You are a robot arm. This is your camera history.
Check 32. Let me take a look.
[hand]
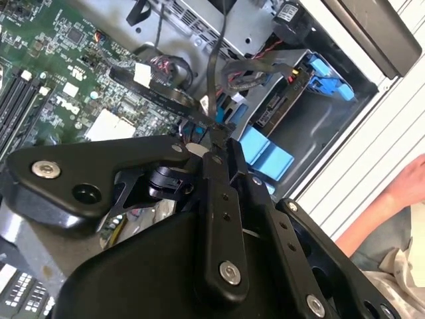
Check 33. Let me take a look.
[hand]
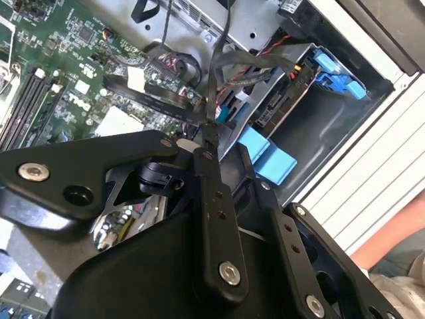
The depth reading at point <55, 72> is 11 inches.
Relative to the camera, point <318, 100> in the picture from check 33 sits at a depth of 11 inches.
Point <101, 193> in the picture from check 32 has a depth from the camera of 3 inches.
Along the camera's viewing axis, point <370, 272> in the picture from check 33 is 29 inches out.
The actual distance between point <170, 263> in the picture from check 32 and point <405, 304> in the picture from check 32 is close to 30 inches.
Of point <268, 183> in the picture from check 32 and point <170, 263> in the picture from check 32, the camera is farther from point <268, 183> in the picture from check 32.
